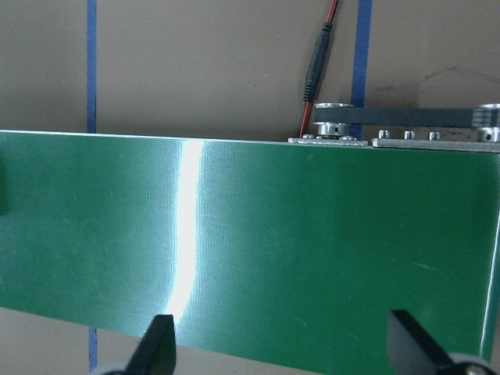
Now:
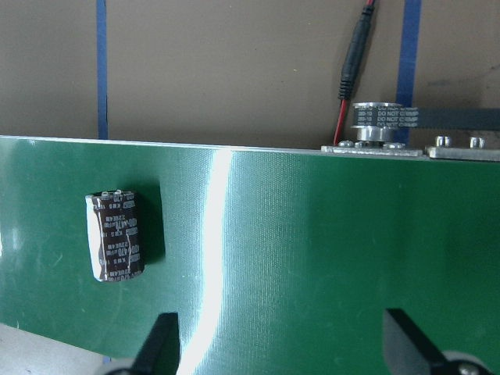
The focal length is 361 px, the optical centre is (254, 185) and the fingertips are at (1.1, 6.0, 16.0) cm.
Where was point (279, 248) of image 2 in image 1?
[247, 228]
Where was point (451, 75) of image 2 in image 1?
[395, 82]
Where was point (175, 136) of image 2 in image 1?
[157, 131]
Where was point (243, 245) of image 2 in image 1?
[214, 225]
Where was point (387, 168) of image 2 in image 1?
[339, 155]
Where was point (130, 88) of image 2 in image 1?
[117, 88]
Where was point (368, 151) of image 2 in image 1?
[325, 142]
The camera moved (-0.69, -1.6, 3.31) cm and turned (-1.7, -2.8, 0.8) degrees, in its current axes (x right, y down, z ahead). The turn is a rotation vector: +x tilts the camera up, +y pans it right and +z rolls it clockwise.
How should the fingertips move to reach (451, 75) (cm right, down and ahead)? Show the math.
Same point in image 1: (395, 82)
Lens distortion: small
Without the rotation = (395, 82) rotated by (1.7, 2.8, -0.8) degrees = (416, 66)
Shift in x = 416 - 451 = -35 px
Pixels from centre = 416 - 254 = 162 px
Depth = (focal length * move right - pixels from centre * move ahead) / shift = (361 * (-0.69) - 162 * 3.31) / (-35) = (-249.09 - 536.22) / (-35) = -785.31 / (-35) = 22.4 cm
Right of the camera = (x - centre x) * depth / focal length = (451 - 254) * 22.4 / 361 = 12.2 cm
Down from the camera = (y - centre y) * depth / focal length = (75 - 185) * 22.4 / 361 = -6.8 cm
Offset = (right, down, depth) - fingertips = (12.2, -6.8, 22.4) - (1.1, 6.0, 16.0) = (11.1, -12.8, 6.4) cm
Is that point where the fingertips would close? no
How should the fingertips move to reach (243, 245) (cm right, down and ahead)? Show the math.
Same point in image 1: (214, 225)
Lens distortion: small
Without the rotation = (214, 225) rotated by (1.7, 2.8, -0.8) degrees = (232, 214)
Shift in y = 214 - 245 = -31 px
Pixels from centre = 214 - 185 = 29 px
Depth = (focal length * move down - pixels from centre * move ahead) / shift = (361 * (-1.6) - 29 * 3.31) / (-31) = (-577.6 - 95.99) / (-31) = -673.59 / (-31) = 21.7 cm
Right of the camera = (x - centre x) * depth / focal length = (243 - 254) * 21.7 / 361 = -0.7 cm
Down from the camera = (y - centre y) * depth / focal length = (245 - 185) * 21.7 / 361 = 3.6 cm
Offset = (right, down, depth) - fingertips = (-0.7, 3.6, 21.7) - (1.1, 6.0, 16.0) = (-1.8, -2.4, 5.7) cm
Is that point where the fingertips would close? no
